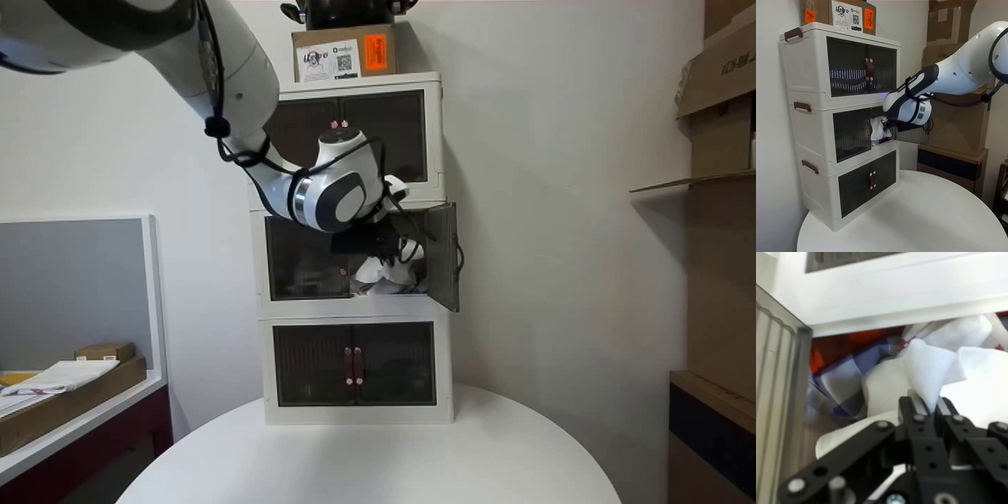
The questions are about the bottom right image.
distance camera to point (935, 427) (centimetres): 14.1
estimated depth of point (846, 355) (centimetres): 29.7
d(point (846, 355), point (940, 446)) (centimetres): 21.4
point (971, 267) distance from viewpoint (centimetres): 20.8
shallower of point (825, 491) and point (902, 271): point (825, 491)
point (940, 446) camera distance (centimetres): 10.0
